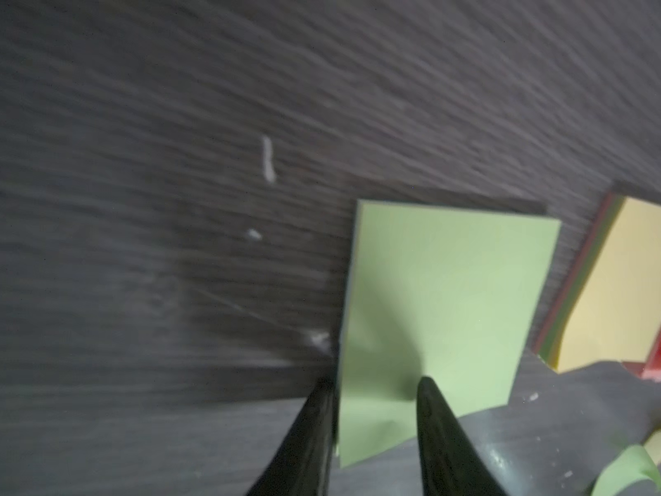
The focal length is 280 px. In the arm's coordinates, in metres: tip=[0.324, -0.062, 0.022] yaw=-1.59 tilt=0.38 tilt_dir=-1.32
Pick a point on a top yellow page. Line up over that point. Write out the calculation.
Top yellow page: at (650, 250)
Going straight down, the gripper lands at: (370, 395)
Gap right in the image ≈ 0.127 m
Gap up in the image ≈ 0.032 m
Image right, in the arm's axes = (cos(yaw), sin(yaw)) = (cos(-1.59), sin(-1.59)) = (-0.019, -1.000)
Image up, in the arm's axes = (-sin(yaw), cos(yaw)) = (1.000, -0.019)
Move = gap right × image right + gap up × image up = 0.127 × (-0.019, -1.000) + 0.032 × (1.000, -0.019) = (0.030, -0.128) m
Goal = tip + move = (0.324, -0.062) + (0.030, -0.128) = (0.354, -0.190) m
Length of the move = √(0.030² + (-0.128)²) = 0.131 m
Lined up already (within 0.02 m)? 0.131 ≥ 0.02, so no
